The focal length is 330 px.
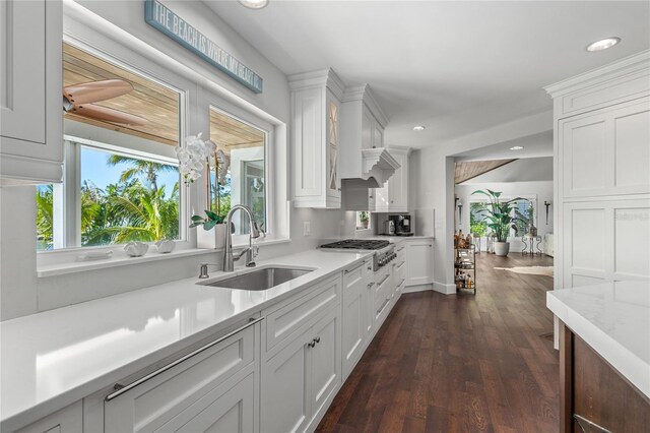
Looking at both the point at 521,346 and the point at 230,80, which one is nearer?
the point at 230,80

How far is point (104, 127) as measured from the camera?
1.48m

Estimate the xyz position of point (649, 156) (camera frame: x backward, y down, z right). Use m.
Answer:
(-2.43, -0.45, 2.41)

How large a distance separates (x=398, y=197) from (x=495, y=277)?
2.79 metres

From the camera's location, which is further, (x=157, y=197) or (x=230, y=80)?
(x=230, y=80)

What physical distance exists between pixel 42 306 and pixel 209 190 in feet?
3.36

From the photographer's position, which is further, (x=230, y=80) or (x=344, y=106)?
(x=344, y=106)

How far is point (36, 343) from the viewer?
0.83 m

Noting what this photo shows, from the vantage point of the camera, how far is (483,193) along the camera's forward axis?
11.1 metres

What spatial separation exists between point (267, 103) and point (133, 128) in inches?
44.9

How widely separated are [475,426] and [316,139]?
7.54 feet

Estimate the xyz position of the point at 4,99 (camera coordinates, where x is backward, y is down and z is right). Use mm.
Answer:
(-681, -244, -667)

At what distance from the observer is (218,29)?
2.01 m

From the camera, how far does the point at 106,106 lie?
147cm

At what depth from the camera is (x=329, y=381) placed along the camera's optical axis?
2016 mm

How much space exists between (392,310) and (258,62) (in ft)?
10.7

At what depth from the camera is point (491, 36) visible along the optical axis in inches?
88.7

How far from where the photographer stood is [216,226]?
1.87 metres

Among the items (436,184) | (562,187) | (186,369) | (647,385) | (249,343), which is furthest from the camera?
(436,184)

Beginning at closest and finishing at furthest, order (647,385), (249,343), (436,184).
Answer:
(647,385)
(249,343)
(436,184)

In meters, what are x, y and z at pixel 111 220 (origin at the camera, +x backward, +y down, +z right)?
(-1.50, 0.02, -0.98)

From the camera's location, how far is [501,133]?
14.6ft

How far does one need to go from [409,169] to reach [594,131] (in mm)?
3122
